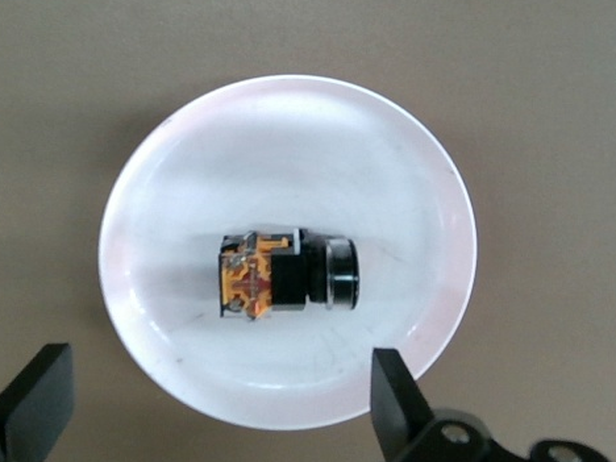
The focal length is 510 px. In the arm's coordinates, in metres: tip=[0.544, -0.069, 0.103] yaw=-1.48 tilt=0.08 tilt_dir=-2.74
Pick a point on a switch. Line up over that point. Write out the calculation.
Switch: at (283, 278)
Going straight down, the gripper lands at: (231, 269)
Error right in the image ≈ 0.024 m
Error up in the image ≈ -0.004 m
Image right, in the arm's axes = (cos(yaw), sin(yaw)) = (cos(-1.48), sin(-1.48)) = (0.091, -0.996)
Image up, in the arm's axes = (-sin(yaw), cos(yaw)) = (0.996, 0.091)
Move = error right * image right + error up * image up = 0.024 * (0.091, -0.996) + (-0.004) * (0.996, 0.091) = (-0.002, -0.024) m
New position = tip + move = (0.544, -0.069) + (-0.002, -0.024) = (0.542, -0.093) m
Distance to move = sqrt((-0.002)^2 + (-0.024)^2) = 0.024 m
Lined up to begin with (within 0.02 m)? 0.024 >= 0.02, so no
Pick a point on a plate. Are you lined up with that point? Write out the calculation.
Plate: at (413, 173)
Going straight down, the gripper lands at: (231, 269)
Error right in the image ≈ 0.092 m
Error up in the image ≈ 0.041 m
Image right, in the arm's axes = (cos(yaw), sin(yaw)) = (cos(-1.48), sin(-1.48)) = (0.091, -0.996)
Image up, in the arm's axes = (-sin(yaw), cos(yaw)) = (0.996, 0.091)
Move = error right * image right + error up * image up = 0.092 * (0.091, -0.996) + 0.041 * (0.996, 0.091) = (0.049, -0.088) m
New position = tip + move = (0.544, -0.069) + (0.049, -0.088) = (0.593, -0.157) m
Distance to move = sqrt(0.049^2 + (-0.088)^2) = 0.101 m
Lined up (within 0.02 m)? 0.101 >= 0.02, so no
